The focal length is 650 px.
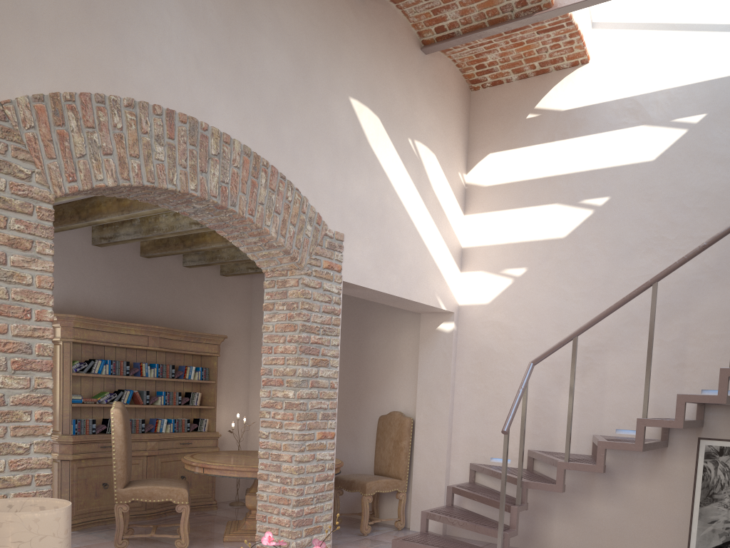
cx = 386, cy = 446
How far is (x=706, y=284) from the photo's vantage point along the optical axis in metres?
5.20

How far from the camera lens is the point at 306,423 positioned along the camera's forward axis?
15.3 ft

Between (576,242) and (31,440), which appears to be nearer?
(31,440)

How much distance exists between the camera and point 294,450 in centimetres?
462

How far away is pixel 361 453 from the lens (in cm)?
718

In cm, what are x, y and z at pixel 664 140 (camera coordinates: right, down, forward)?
(229, -252, 533)

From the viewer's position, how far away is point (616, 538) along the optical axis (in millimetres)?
5666

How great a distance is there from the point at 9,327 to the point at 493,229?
4.54m

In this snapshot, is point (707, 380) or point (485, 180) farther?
point (485, 180)

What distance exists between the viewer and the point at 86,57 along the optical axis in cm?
312

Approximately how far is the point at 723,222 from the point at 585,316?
1.26 metres

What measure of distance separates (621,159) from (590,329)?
1.44 meters

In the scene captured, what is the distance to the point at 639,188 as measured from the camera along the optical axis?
5.45 metres

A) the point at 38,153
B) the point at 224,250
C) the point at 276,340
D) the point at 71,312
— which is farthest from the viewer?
the point at 224,250

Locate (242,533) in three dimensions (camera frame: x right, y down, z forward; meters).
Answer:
(-1.32, 0.79, 5.93)

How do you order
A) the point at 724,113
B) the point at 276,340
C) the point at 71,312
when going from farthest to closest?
the point at 71,312
the point at 724,113
the point at 276,340

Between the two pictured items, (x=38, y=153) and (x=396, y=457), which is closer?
(x=38, y=153)

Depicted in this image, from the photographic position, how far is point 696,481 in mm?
5171

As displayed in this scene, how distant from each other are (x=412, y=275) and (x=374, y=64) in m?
1.63

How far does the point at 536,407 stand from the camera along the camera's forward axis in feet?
19.8

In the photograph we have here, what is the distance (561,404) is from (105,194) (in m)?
4.04

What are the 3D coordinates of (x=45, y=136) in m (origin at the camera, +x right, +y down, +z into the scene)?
(-1.57, -1.43, 2.98)

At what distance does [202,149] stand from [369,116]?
1786mm
